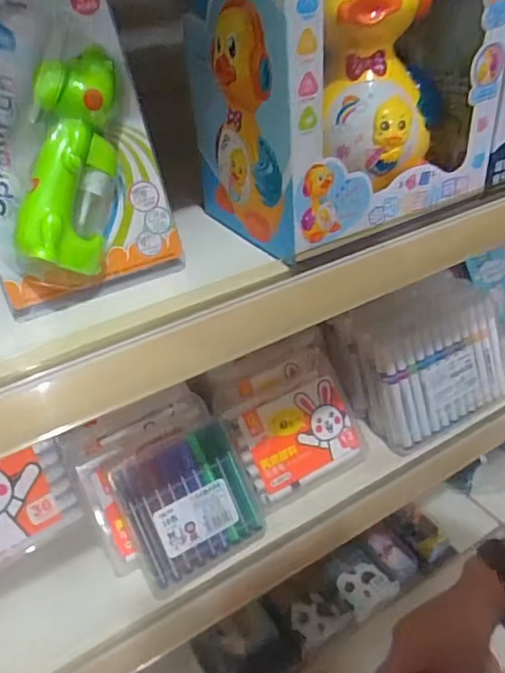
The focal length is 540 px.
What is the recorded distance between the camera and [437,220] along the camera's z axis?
1.506 ft

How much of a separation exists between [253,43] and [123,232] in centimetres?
15.8

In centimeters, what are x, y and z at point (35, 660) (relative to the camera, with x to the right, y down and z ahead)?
(-22.1, 32.7, 54.6)

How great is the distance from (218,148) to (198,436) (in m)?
0.326

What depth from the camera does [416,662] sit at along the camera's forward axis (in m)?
0.517

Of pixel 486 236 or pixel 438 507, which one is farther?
pixel 438 507

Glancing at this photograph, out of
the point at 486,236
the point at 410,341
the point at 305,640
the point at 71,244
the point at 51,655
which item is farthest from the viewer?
the point at 305,640

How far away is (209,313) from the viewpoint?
373 mm

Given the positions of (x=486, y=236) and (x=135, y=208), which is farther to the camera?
(x=486, y=236)

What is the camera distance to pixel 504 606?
506mm

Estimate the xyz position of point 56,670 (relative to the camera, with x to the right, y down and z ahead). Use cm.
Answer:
(-19.6, 33.1, 53.8)

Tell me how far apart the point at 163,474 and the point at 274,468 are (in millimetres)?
141

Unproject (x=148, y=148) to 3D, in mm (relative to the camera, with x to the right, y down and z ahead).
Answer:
(-78, -140, 390)

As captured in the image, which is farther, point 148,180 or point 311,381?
point 311,381

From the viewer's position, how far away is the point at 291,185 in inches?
14.19

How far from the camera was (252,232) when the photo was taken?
0.428 metres

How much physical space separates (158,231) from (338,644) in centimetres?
76.7

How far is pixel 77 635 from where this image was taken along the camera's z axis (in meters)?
0.563

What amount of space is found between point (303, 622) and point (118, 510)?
0.465m

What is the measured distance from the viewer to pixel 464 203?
468 millimetres

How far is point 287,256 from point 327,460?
1.185 feet

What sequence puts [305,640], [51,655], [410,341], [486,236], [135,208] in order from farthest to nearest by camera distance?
[305,640] → [410,341] → [51,655] → [486,236] → [135,208]

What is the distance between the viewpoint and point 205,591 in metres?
0.585
